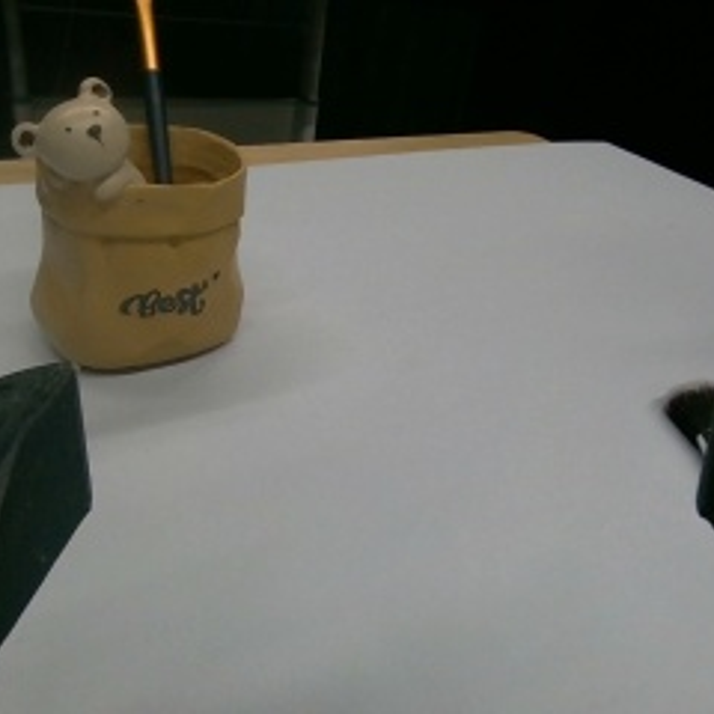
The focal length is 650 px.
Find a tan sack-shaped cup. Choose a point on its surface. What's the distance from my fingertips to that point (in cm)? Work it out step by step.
Where the fingertips would meet: at (383, 400), depth ≈ 11.4 cm
Tan sack-shaped cup: at (141, 269), depth ≈ 23.0 cm
Forward = object depth - fingertip depth = 23.0 - 11.4 = 11.6 cm
Right of the fingertips ≈ -7.6 cm
Down from the fingertips ≈ -3.9 cm
Straight-line distance = √(forward² + right² + down²) = √(11.6² + (-7.6)² + (-3.9)²) = 14.4 cm
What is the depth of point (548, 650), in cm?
18.1
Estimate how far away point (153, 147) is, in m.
0.260
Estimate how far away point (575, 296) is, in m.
0.363
